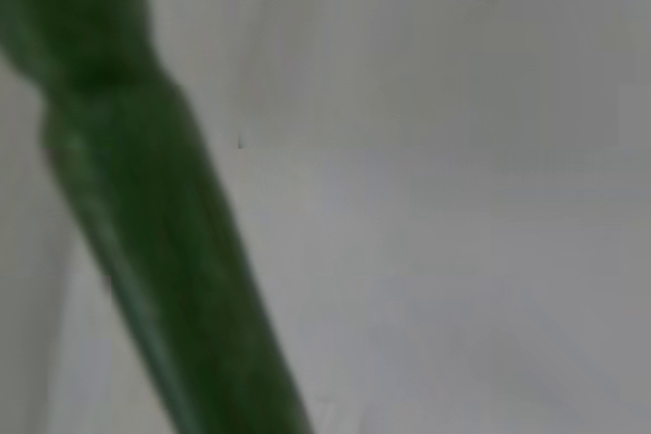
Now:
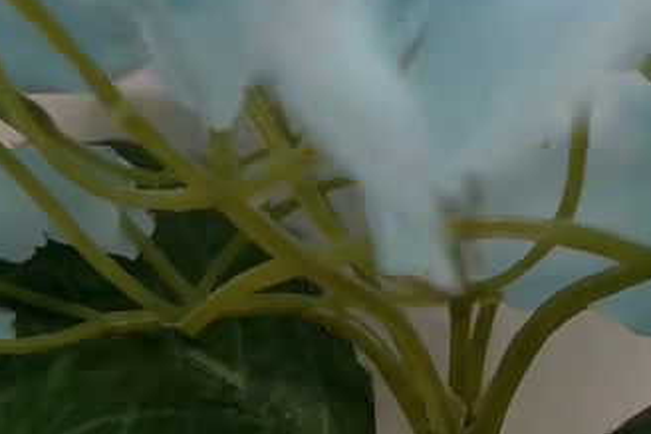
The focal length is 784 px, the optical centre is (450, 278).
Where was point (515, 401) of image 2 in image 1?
out of view
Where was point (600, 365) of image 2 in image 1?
out of view
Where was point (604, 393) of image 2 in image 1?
out of view
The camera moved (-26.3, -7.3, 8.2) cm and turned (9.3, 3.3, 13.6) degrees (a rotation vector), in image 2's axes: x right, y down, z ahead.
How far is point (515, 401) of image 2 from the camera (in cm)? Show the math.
Match in image 1: out of view, so can't triangulate
Depth by eye ≈ 12.0 cm
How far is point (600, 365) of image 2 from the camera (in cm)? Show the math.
Match in image 1: out of view, so can't triangulate
Depth by eye ≈ 12.0 cm
